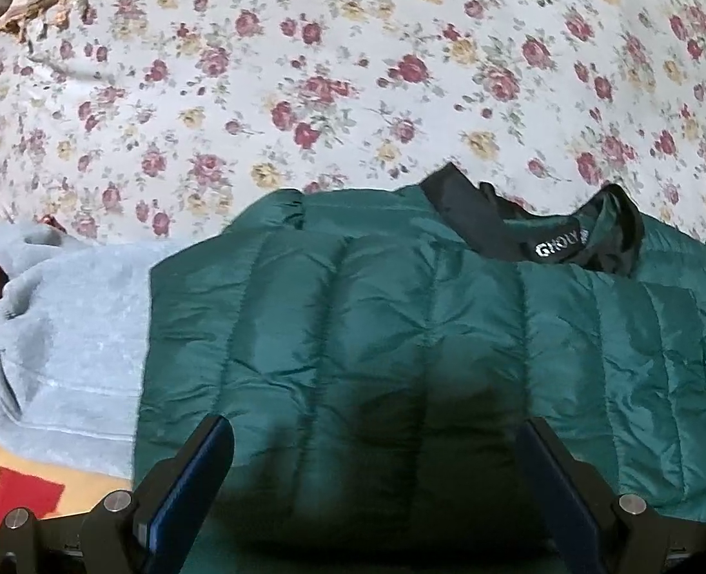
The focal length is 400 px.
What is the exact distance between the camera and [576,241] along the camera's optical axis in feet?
0.778

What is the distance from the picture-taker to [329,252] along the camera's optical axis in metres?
0.216

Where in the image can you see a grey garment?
[57,351]

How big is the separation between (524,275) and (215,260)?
17.7cm

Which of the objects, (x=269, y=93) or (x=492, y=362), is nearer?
(x=492, y=362)

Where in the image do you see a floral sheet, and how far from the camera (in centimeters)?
(380, 61), 29.3 centimeters

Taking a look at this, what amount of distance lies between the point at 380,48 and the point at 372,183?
120mm

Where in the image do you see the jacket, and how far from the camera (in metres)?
(444,338), 0.187 metres

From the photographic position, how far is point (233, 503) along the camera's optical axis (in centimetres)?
15.3

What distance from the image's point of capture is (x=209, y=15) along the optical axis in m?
0.309

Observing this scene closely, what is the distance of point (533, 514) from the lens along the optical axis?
0.139 meters

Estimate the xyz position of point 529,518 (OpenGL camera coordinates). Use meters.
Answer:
(0.076, -0.099, -0.139)

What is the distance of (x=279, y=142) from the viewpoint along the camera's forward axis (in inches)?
12.42

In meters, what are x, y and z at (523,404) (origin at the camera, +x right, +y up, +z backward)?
(0.079, -0.054, -0.167)

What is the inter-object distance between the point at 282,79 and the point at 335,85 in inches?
1.97

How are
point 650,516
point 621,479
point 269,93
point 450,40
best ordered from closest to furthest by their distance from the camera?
point 650,516 < point 621,479 < point 450,40 < point 269,93

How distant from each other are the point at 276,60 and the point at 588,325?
1.052 ft

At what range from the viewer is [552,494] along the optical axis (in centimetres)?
7.8

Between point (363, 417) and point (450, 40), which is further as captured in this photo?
point (450, 40)

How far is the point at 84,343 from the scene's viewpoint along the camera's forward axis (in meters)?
0.263
